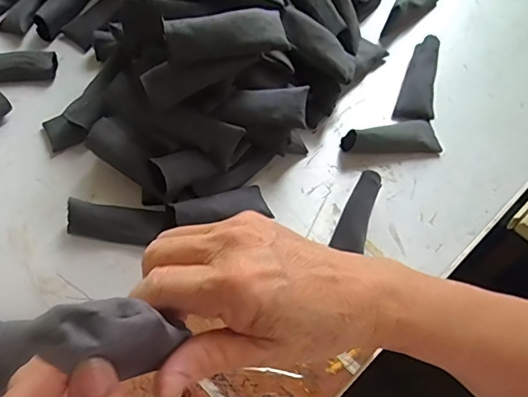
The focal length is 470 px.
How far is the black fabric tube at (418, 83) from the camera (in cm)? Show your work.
Endpoints: (427, 35), (420, 119)
Physical size ≈ 9.6 cm
Size in pixels = sqrt((427 - 420)^2 + (119 - 35)^2) = 84 px
Distance = focal length * physical size / size in pixels = 470 * 9.6 / 84 = 53.7 cm
